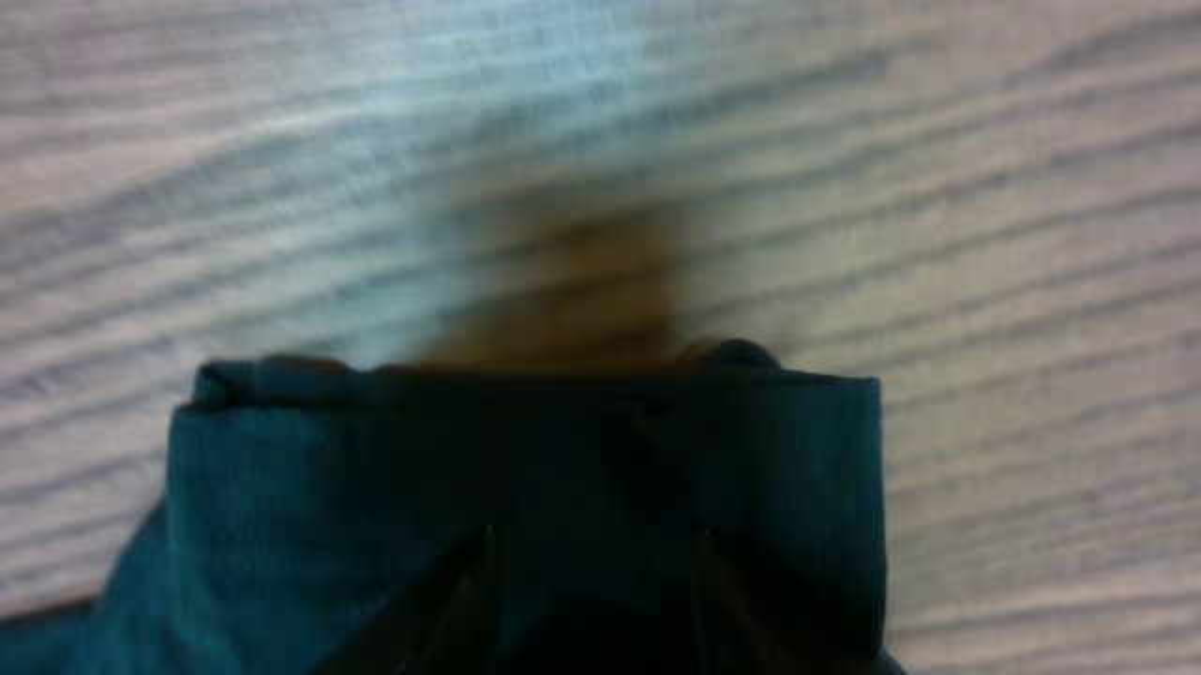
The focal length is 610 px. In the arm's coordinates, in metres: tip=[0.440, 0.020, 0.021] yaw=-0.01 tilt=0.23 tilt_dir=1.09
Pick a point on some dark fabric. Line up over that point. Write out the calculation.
Dark fabric: at (340, 467)
Going straight down, the gripper lands at: (581, 485)
Gap right in the picture ≈ -0.046 m
Gap up in the picture ≈ 0.005 m
Picture right, in the arm's axes = (cos(yaw), sin(yaw)) = (cos(-0.01), sin(-0.01)) = (1.000, -0.010)
Picture up, in the arm's axes = (-sin(yaw), cos(yaw)) = (0.010, 1.000)
Move = gap right × picture right + gap up × picture up = -0.046 × (1.000, -0.010) + 0.005 × (0.010, 1.000) = (-0.046, 0.005) m
Goal = tip + move = (0.440, 0.020) + (-0.046, 0.005) = (0.394, 0.025) m
Distance to move = √((-0.046)² + 0.005²) = 0.046 m
Already lined up (within 0.02 m)? 0.046 ≥ 0.02, so no
